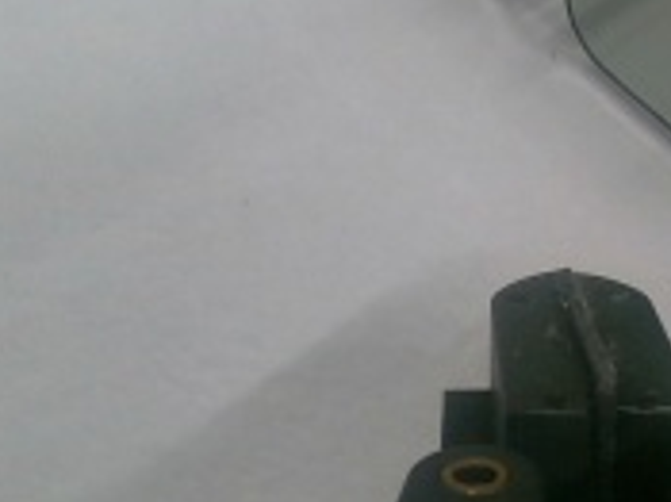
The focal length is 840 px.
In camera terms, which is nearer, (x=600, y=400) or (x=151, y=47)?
(x=600, y=400)

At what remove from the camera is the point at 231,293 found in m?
0.126

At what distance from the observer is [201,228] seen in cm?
13.1

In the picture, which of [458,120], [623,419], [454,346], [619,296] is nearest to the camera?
[623,419]

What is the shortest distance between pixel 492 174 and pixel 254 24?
0.049 m

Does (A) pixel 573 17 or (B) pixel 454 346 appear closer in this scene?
(B) pixel 454 346

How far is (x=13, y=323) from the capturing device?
0.122m

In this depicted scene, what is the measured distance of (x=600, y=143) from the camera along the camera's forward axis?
144mm

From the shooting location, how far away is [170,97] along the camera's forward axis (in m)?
0.143

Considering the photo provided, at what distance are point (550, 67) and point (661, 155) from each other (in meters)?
0.026

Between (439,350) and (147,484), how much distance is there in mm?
44

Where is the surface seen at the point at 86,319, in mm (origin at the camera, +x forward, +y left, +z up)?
(122, 34, -10)

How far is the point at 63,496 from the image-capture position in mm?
110

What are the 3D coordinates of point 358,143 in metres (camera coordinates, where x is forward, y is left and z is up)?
(0.141, -0.004, 0.017)

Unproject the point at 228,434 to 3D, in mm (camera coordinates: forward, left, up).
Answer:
(114, 14, -25)

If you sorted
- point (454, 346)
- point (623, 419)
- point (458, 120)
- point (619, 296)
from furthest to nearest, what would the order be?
point (458, 120) → point (454, 346) → point (619, 296) → point (623, 419)

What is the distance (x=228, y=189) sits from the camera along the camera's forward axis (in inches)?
5.31

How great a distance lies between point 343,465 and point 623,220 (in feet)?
0.207

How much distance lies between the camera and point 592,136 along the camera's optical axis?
0.475 feet

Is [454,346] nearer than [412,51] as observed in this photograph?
Yes

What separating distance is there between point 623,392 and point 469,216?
6.0cm

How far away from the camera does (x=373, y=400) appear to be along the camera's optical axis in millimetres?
118
